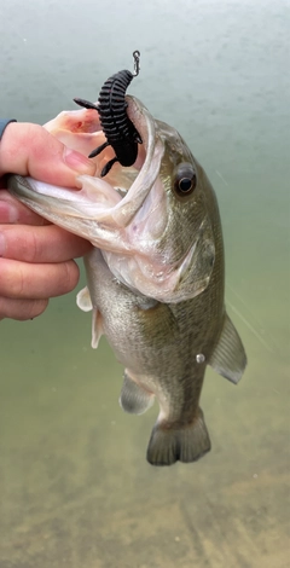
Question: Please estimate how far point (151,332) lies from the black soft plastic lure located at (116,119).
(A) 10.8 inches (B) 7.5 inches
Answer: (B) 7.5 inches

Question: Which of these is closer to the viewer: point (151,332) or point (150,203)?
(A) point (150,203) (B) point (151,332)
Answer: (A) point (150,203)

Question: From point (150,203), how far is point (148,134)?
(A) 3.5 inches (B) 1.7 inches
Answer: (B) 1.7 inches

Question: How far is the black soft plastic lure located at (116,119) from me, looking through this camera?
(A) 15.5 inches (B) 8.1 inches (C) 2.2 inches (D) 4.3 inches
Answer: (A) 15.5 inches

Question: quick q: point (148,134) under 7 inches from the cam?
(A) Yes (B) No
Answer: (B) No

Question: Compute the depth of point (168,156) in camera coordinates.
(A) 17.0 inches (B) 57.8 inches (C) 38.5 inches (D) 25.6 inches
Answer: (A) 17.0 inches

